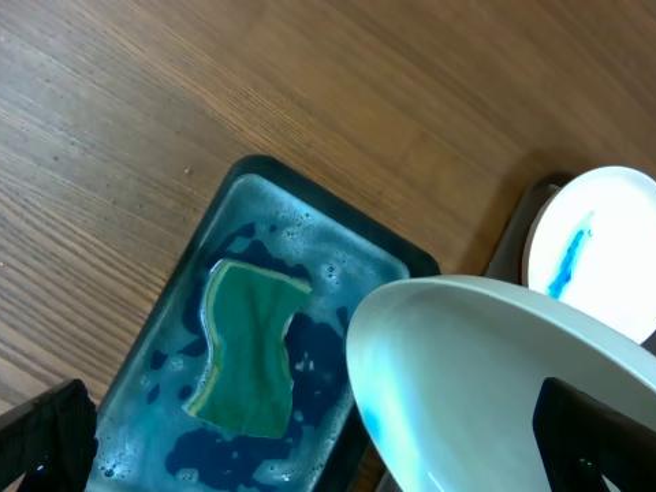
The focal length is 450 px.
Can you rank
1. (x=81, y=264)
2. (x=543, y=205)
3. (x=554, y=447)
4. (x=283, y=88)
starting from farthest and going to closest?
(x=543, y=205)
(x=283, y=88)
(x=81, y=264)
(x=554, y=447)

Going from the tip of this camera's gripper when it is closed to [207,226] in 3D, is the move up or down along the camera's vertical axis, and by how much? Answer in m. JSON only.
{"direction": "up", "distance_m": 0.049}

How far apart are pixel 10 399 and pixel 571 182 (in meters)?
0.475

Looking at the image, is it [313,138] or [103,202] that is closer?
[103,202]

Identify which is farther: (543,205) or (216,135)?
(543,205)

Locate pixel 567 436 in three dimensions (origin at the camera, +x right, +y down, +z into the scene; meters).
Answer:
(0.045, 0.036, 0.084)

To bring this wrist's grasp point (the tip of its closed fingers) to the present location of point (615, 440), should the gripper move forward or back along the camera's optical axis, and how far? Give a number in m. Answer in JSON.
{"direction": "back", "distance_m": 0.024}

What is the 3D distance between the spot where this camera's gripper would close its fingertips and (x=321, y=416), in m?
0.279

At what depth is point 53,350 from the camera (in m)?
0.295

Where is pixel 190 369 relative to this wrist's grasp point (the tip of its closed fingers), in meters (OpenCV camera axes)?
(-0.097, 0.057, 0.226)

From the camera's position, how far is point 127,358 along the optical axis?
1.018ft

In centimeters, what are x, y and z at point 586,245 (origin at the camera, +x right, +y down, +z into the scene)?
(25.0, -0.1, 43.4)

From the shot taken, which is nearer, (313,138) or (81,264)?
(81,264)

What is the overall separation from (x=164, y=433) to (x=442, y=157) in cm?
31.8

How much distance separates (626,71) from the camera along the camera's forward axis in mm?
474

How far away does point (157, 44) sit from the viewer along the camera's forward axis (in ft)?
1.048

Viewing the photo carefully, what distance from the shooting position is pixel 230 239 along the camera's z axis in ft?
1.095

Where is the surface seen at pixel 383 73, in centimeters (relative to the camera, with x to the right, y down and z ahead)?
(4.7, -14.8, 38.0)

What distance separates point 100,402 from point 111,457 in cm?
3.9

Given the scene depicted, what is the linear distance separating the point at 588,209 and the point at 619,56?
180 mm

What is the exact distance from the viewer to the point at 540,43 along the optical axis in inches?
17.18

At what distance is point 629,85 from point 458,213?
0.257 metres

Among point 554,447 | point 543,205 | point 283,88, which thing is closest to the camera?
point 554,447

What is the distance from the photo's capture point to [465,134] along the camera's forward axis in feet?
1.334

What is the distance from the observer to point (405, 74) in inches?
15.23

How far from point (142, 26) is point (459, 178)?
0.937ft

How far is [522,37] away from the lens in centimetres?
42.9
